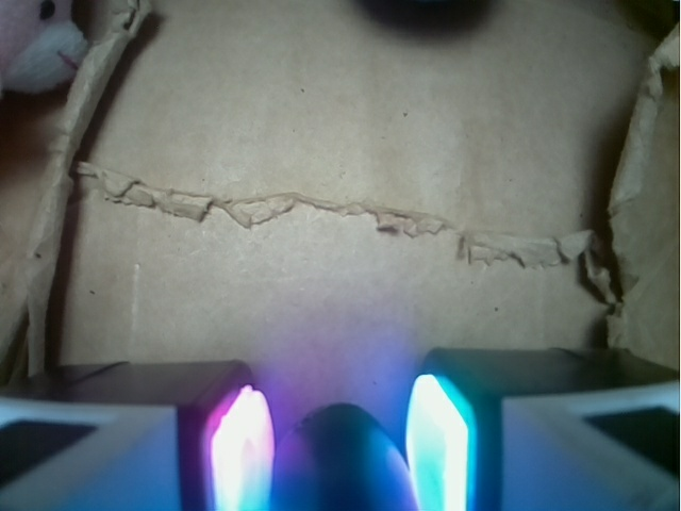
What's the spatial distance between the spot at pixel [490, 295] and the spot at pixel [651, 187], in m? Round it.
It comes to 0.05m.
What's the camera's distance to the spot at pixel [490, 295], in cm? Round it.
7cm or so.
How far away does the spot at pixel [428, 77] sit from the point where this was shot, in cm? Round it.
8cm or so.
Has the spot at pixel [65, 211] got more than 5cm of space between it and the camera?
Yes
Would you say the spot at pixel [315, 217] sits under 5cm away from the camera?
No
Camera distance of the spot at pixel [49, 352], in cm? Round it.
That's 6cm.
